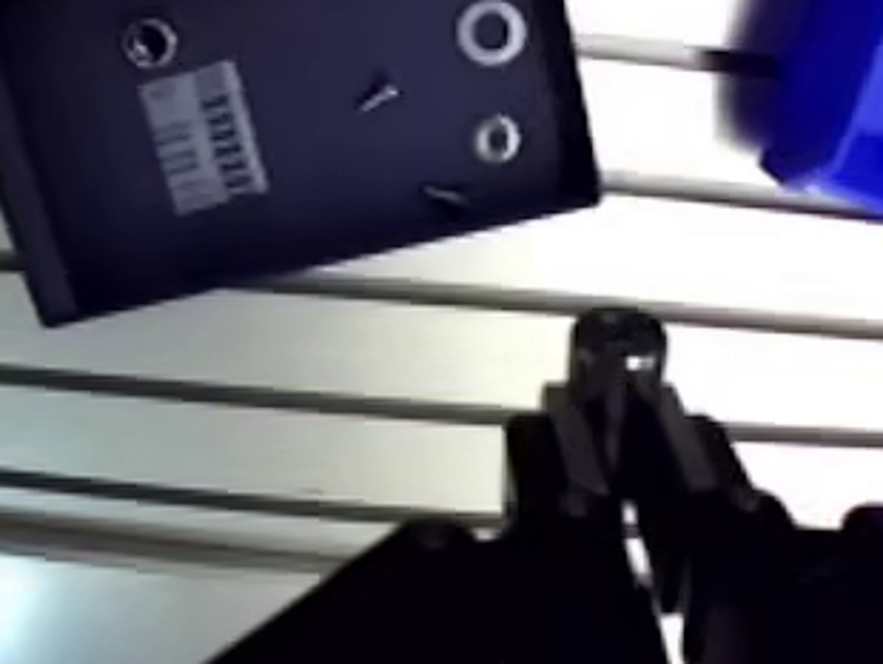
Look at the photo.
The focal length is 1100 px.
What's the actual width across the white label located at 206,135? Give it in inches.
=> 1.5 inches wide.
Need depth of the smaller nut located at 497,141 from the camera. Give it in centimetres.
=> Estimated at 38.9 centimetres.
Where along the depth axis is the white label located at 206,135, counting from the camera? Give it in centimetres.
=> It's about 38.8 centimetres away.
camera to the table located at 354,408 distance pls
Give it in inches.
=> Approximately 17.3 inches.
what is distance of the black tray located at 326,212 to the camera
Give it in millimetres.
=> Looks like 399 millimetres.
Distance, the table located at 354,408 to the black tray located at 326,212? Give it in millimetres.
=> Straight line: 86 millimetres.
